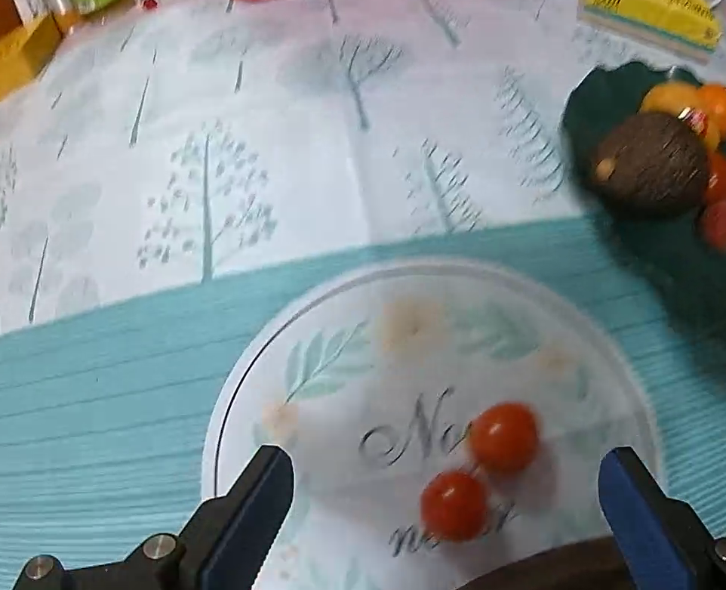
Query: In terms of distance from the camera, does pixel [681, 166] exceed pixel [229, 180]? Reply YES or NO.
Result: NO
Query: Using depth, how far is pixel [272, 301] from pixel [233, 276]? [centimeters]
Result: 2.7
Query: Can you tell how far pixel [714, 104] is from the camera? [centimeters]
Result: 22.5
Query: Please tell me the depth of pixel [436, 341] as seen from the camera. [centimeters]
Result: 20.2
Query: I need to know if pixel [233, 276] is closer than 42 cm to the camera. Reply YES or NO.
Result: YES
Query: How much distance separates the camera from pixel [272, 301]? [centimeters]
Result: 21.9
